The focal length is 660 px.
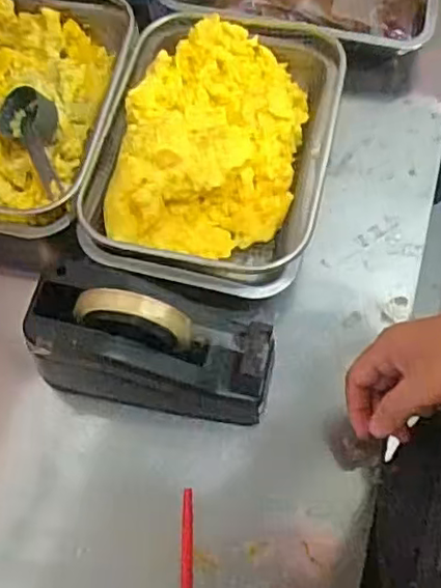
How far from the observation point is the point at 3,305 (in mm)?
1029

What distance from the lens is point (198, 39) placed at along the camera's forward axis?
66.5cm

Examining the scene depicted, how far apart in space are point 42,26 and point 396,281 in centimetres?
45.9

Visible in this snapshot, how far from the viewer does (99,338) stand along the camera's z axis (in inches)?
19.58

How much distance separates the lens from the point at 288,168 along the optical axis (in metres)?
0.635

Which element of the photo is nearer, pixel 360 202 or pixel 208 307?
pixel 208 307

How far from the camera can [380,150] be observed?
682 mm

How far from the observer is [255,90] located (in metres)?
0.651

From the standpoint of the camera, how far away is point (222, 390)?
516 millimetres

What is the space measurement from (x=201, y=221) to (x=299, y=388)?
0.176m

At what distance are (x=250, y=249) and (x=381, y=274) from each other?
125mm

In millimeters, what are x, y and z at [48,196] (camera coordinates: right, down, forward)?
(-159, -90, 599)

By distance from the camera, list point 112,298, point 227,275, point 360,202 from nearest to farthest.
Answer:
point 112,298
point 227,275
point 360,202

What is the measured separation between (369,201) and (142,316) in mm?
290

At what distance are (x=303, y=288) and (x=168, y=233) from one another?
0.133 meters

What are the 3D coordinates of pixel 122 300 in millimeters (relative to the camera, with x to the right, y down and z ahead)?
(-71, 4, 479)

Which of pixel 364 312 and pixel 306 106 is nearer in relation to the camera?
pixel 364 312

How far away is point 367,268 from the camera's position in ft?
2.068

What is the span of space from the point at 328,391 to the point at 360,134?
270 mm

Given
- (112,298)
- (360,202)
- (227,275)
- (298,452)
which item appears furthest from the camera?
(298,452)

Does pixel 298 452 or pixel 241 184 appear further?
pixel 298 452

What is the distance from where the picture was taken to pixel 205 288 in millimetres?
585

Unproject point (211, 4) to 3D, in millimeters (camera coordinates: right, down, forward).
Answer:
(-10, -314, 713)
